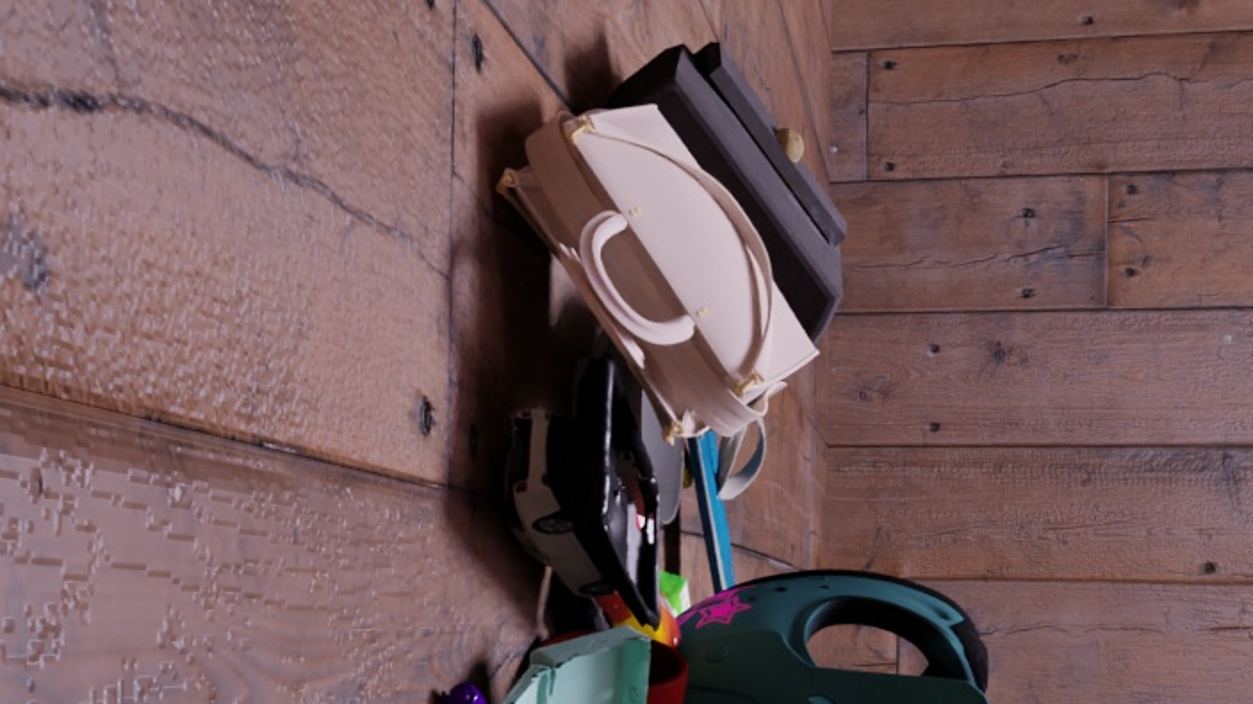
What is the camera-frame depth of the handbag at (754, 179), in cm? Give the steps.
Edge pixels: (633, 73), (839, 302)
Real size across the view ≈ 21.2 cm
Apparent size = √((839 - 633)² + (302 - 73)²) = 308 px
Focal length ≈ 1640 px
Depth = focal length · real size / apparent size = 1640 · 21.2 / 308 = 112.9 cm
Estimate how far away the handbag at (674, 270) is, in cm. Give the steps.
Edge pixels: (552, 120), (764, 415)
Real size across the view ≈ 19.4 cm
Apparent size = √((764 - 552)² + (415 - 120)²) = 363 px
Depth = focal length · real size / apparent size = 1640 · 19.4 / 363 = 87.6 cm
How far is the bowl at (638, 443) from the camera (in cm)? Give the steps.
Edge pixels: (582, 364), (680, 507)
Real size across the view ≈ 11.1 cm
Apparent size = √((680 - 582)² + (507 - 364)²) = 173 px
Depth = focal length · real size / apparent size = 1640 · 11.1 / 173 = 105.2 cm
